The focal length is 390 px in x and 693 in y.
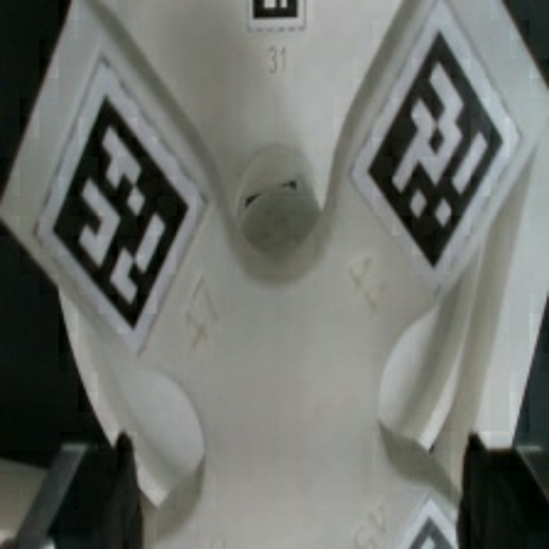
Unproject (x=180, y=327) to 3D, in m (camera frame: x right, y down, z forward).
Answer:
(-0.021, 0.007, 0.082)

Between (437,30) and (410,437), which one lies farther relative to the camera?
(410,437)

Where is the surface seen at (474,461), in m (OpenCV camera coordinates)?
(0.038, 0.021, 0.076)

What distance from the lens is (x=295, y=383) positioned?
85mm

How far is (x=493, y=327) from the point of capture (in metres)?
0.181

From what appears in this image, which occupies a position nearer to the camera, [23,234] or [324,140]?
[23,234]

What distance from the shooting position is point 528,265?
17.3 cm

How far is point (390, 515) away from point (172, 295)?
5.8 centimetres

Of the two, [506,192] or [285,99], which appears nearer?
[506,192]

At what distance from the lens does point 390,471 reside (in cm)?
9.0

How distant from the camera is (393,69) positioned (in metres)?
0.074

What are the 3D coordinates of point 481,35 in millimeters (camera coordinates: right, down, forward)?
(39, -25, 74)

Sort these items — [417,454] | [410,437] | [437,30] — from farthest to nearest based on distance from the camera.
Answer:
[410,437] → [417,454] → [437,30]

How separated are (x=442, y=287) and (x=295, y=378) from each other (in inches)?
1.30

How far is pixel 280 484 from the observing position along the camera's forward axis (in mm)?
89

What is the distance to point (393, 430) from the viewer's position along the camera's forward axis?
211 mm

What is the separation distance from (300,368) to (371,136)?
0.031m

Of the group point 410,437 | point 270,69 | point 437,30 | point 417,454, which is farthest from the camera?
point 410,437

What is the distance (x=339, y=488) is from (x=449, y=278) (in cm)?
3.6

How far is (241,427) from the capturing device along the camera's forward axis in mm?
86

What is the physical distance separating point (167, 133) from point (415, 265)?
0.052m

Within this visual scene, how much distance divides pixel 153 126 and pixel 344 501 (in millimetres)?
62

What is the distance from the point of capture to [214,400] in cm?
8.5
